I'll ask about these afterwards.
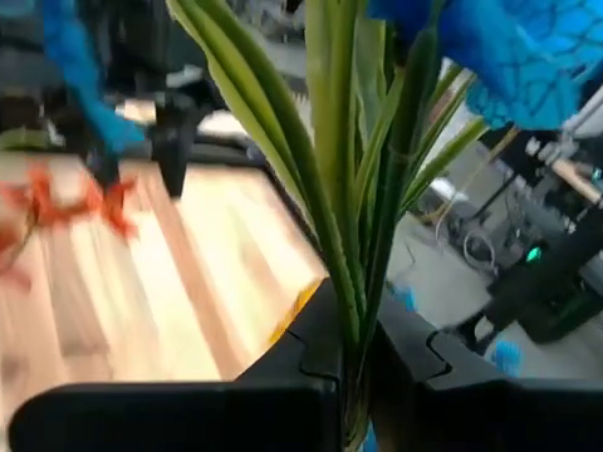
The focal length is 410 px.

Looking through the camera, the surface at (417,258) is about 244 cm away.
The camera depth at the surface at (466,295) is 239 cm.
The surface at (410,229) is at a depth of 267 cm.
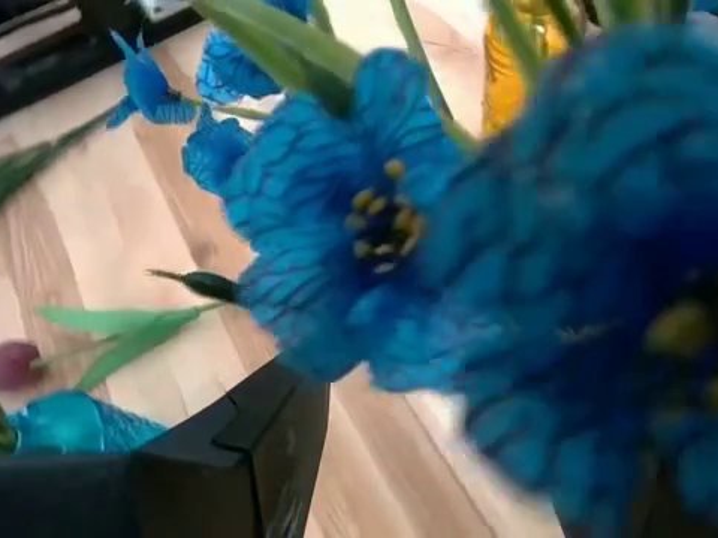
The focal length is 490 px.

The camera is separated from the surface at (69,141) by 48 cm.
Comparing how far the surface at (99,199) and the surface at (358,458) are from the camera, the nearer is the surface at (358,458).
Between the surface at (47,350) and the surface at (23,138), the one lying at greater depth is the surface at (23,138).
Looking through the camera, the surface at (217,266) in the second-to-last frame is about 53 cm away.
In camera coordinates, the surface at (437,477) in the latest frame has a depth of 27 cm.
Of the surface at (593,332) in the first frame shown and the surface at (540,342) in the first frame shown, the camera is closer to the surface at (540,342) in the first frame shown.
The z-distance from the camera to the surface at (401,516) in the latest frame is 26 cm.
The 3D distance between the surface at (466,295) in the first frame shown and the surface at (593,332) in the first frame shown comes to 140 cm.
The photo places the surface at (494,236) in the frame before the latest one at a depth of 289 cm.
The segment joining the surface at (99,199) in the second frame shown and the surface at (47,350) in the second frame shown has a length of 14 cm.
